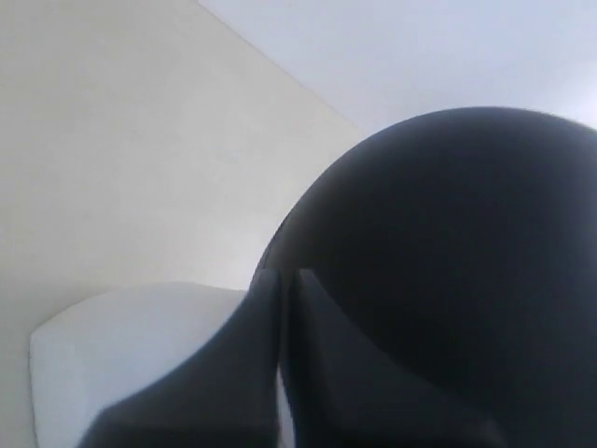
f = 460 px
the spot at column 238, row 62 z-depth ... 25.3 in
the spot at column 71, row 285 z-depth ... 14.3 in
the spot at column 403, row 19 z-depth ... 25.4 in
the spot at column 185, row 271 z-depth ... 18.5 in
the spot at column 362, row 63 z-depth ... 29.5 in
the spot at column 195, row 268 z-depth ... 19.1 in
